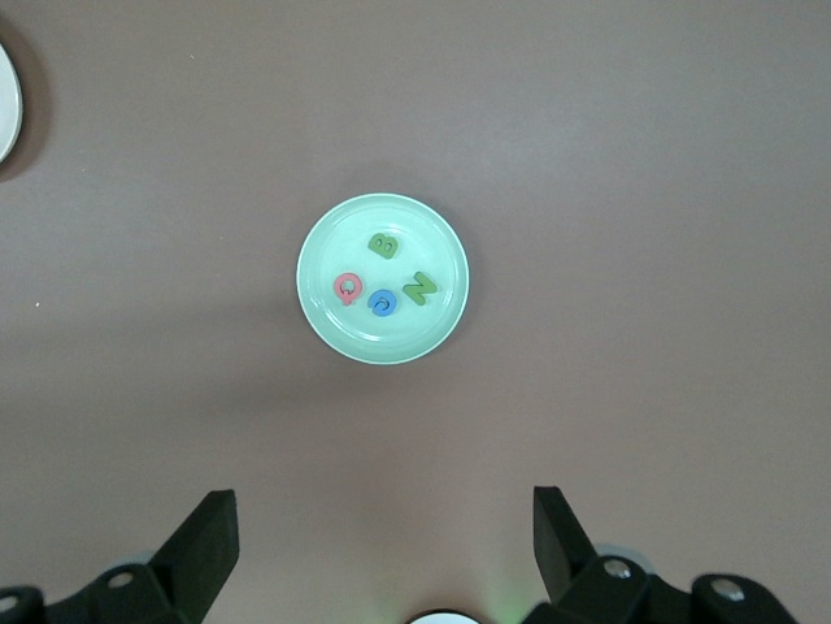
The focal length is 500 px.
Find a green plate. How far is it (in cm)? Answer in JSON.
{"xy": [382, 265], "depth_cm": 59.7}
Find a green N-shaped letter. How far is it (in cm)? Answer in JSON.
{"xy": [425, 286], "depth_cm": 59.8}
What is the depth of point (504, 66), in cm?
55.4
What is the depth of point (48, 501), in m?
0.67
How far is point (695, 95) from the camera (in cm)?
55.5
